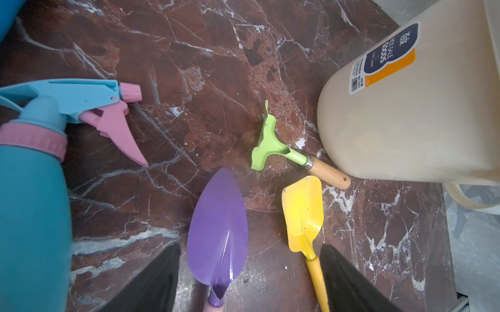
**Question:** From the camera's perspective, should a hand pushing the yellow shovel at (x=302, y=210) sideways away from the gripper start on its left or right side?
**Answer:** Left.

**Question:** With image rows numbered from the top starting at zero, is the row number of the yellow shovel at (x=302, y=210) smaller than that of the green rake at (x=268, y=140)?
**Answer:** No.

**Question:** If a loop walks image rows from top to bottom, which of the purple trowel at (x=216, y=229) or the green rake at (x=268, y=140) does it hit last?
**Answer:** The purple trowel.

**Question:** Where should a robot be, right or left of the cream bucket at (x=405, y=127), to push it away from the side edge of the picture it's nearest?
**Answer:** Right.

